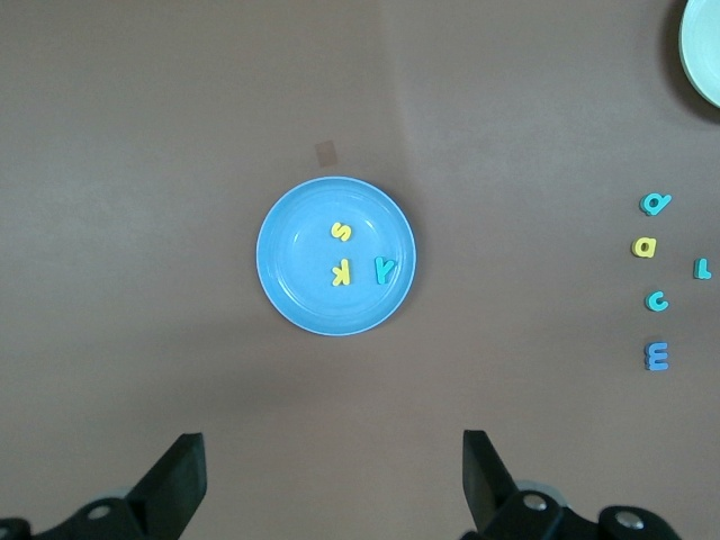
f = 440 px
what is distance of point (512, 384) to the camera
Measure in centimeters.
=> 57.5 cm.
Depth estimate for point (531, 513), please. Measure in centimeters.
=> 10.0 cm.
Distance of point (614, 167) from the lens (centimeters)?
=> 54.0 cm.
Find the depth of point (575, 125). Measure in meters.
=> 0.536 m.
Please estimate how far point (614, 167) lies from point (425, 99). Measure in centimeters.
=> 25.0 cm.
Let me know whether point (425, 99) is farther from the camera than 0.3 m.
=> Yes.
